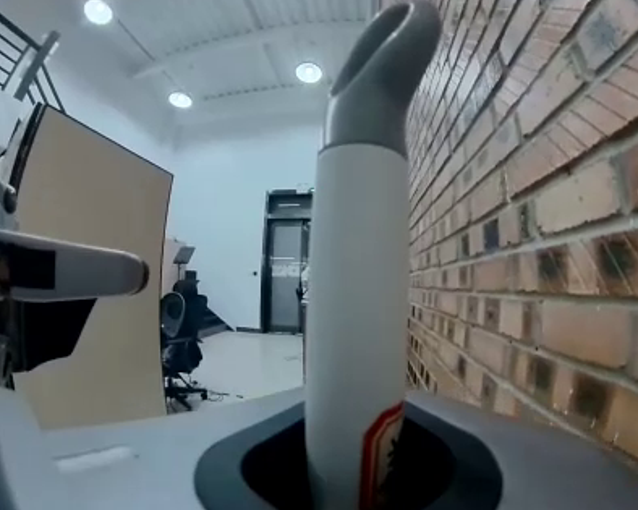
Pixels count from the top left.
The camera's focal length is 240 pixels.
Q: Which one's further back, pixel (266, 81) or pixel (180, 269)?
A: pixel (266, 81)
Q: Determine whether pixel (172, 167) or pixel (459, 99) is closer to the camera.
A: pixel (459, 99)
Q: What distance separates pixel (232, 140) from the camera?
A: about 559 cm
